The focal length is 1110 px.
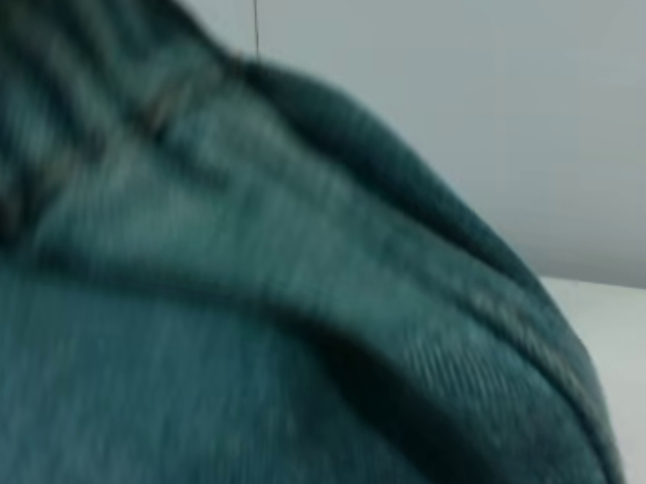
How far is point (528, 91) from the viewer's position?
0.724 metres

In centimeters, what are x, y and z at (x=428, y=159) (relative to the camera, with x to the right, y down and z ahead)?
(7.2, -5.7, 77.2)

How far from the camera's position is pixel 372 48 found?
774mm

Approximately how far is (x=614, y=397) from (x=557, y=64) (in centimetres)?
26.8

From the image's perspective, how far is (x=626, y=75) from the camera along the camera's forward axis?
0.691 m

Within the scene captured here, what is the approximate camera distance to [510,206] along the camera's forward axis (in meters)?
0.747

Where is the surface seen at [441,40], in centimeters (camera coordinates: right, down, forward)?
(7.7, -13.3, 74.6)

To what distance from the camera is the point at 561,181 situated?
2.381ft

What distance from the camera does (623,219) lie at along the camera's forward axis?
711 mm

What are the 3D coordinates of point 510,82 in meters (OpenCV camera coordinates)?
(0.119, -0.102, 0.728)

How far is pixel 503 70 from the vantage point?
0.729 m

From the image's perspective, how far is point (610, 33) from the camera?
0.690m

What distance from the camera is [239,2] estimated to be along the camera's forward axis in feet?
2.700

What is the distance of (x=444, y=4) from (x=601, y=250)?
0.188 m
